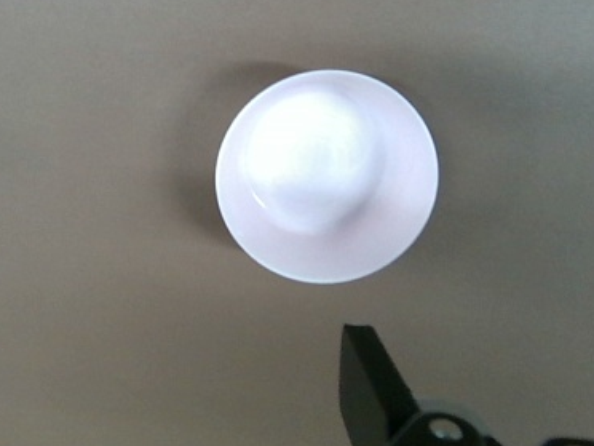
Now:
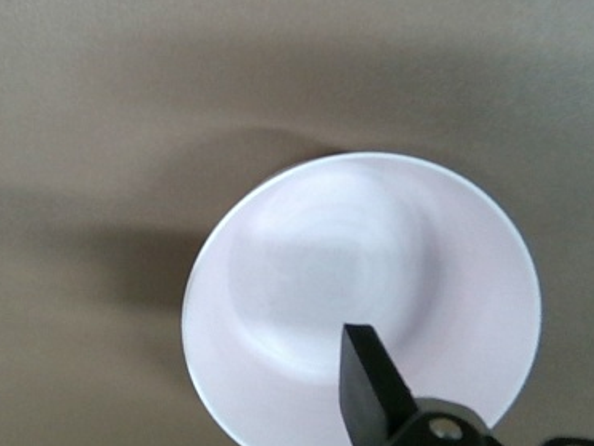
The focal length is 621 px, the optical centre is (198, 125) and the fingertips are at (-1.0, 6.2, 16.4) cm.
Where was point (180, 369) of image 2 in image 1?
[210, 217]
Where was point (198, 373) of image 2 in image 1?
[226, 211]
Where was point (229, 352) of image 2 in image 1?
[245, 207]
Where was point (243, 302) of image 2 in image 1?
[254, 177]
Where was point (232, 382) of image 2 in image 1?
[247, 224]
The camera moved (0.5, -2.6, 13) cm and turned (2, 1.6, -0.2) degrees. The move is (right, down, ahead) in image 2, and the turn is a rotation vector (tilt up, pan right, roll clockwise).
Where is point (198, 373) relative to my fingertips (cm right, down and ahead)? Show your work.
Same point in image 1: (226, 211)
Lens distortion: small
Without the rotation = (226, 211) rotated by (-2, -1.6, 0.2) degrees = (208, 233)
Disparity in y = 233 - 373 = -140 px
Pixels from centre = 233 - 125 = 108 px
Depth = (focal length * move down - pixels from centre * move ahead) / disparity = (621 * (-2.6) - 108 * 13) / (-140) = (-1614.6 - 1404) / (-140) = -3018.6 / (-140) = 21.6 cm
Right of the camera = (x - centre x) * depth / focal length = (198 - 198) * 21.6 / 621 = 0.0 cm
Down from the camera = (y - centre y) * depth / focal length = (373 - 125) * 21.6 / 621 = 8.6 cm
From the fingertips = (right, down, depth) - fingertips = (0.0, 8.6, 21.6) - (-1.0, 6.2, 16.4) = (1.0, 2.4, 5.2) cm
Between the fingers? no
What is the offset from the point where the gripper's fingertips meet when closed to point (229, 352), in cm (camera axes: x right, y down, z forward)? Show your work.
Same point in image 1: (245, 207)
Lens distortion: small
Without the rotation = (245, 207) rotated by (-2, -1.6, 0.2) degrees = (227, 229)
Disparity in y = 229 - 352 = -123 px
Pixels from centre = 229 - 125 = 104 px
Depth = (focal length * move down - pixels from centre * move ahead) / disparity = (621 * (-2.6) - 104 * 13) / (-123) = (-1614.6 - 1352) / (-123) = -2966.6 / (-123) = 24.1 cm
Right of the camera = (x - centre x) * depth / focal length = (229 - 198) * 24.1 / 621 = 1.2 cm
Down from the camera = (y - centre y) * depth / focal length = (352 - 125) * 24.1 / 621 = 8.8 cm
From the fingertips = (right, down, depth) - fingertips = (1.2, 8.8, 24.1) - (-1.0, 6.2, 16.4) = (2.2, 2.6, 7.7) cm
Between the fingers? no
